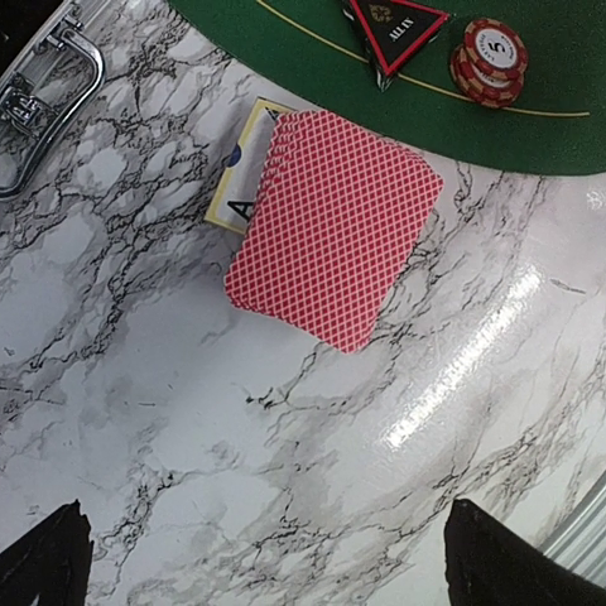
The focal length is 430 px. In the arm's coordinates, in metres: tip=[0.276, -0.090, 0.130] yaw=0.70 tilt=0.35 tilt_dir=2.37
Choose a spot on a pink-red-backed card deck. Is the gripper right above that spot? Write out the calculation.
Pink-red-backed card deck: at (347, 196)
Where the gripper would land: (275, 395)
Error right in the image ≈ 0.032 m
Error up in the image ≈ 0.094 m
Image right, in the arm's axes = (cos(yaw), sin(yaw)) = (cos(0.70), sin(0.70)) = (0.765, 0.644)
Image up, in the arm's axes = (-sin(yaw), cos(yaw)) = (-0.644, 0.765)
Move = error right * image right + error up * image up = 0.032 * (0.765, 0.644) + 0.094 * (-0.644, 0.765) = (-0.036, 0.093) m
New position = tip + move = (0.276, -0.090) + (-0.036, 0.093) = (0.240, 0.003) m
Length of the move = sqrt((-0.036)^2 + 0.093^2) = 0.100 m
Lined up (within 0.02 m)? 0.100 >= 0.02, so no
